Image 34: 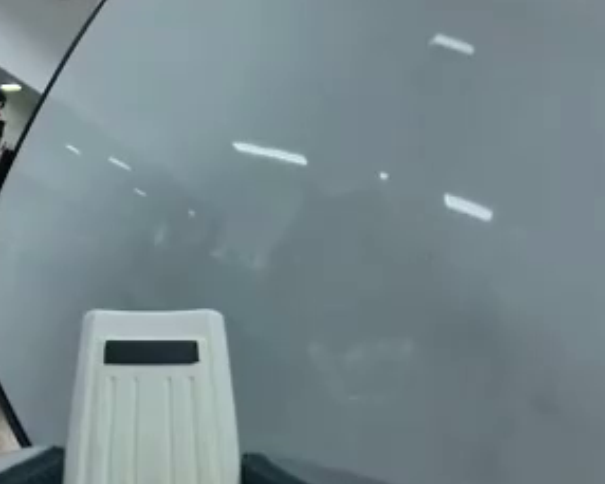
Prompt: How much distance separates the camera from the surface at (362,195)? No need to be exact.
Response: I'd estimate 23 cm.

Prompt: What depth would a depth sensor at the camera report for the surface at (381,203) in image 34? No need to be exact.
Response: Looks like 22 cm.

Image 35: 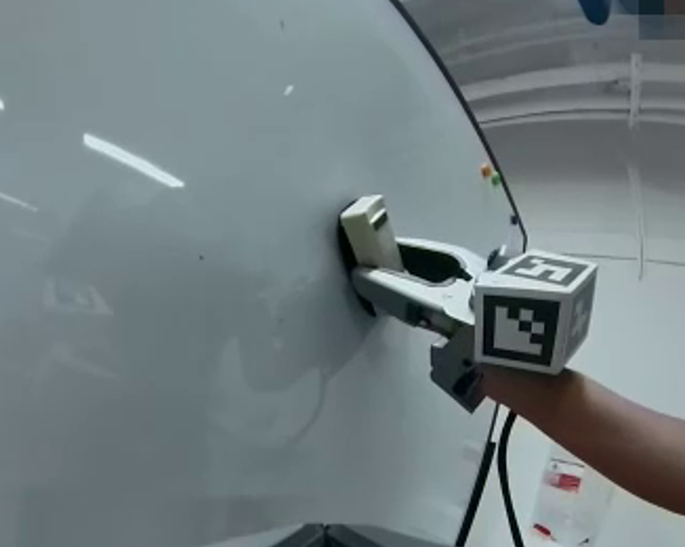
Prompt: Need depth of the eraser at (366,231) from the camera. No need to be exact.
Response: The camera is 30 cm from the eraser at (366,231).

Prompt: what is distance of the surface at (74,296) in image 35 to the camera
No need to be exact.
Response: Estimated at 16 cm.

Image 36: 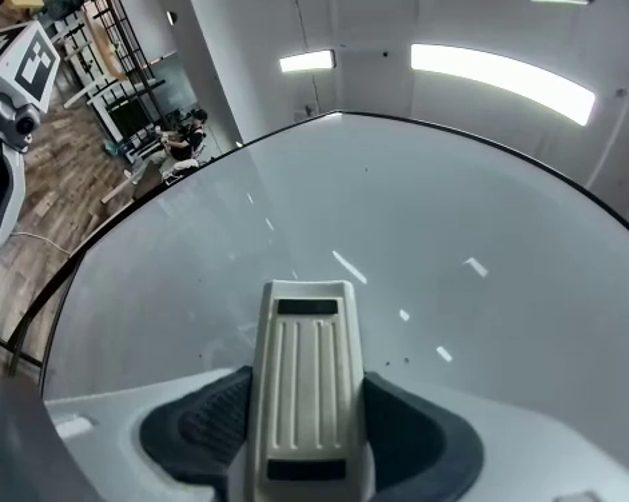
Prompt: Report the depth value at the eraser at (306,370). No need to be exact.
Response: Close to 8 cm.

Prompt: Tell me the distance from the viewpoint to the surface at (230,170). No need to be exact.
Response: The camera is 40 cm from the surface at (230,170).

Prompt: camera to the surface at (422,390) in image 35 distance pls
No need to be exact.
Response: Close to 43 cm.

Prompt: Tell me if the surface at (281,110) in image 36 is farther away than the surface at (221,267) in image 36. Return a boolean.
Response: True

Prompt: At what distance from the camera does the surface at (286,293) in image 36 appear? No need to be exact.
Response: The depth is 11 cm.

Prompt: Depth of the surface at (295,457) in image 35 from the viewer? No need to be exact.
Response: It's about 25 cm away.

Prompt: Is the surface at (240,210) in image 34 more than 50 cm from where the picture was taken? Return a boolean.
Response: False

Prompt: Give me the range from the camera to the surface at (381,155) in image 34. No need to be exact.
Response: It's about 23 cm away.

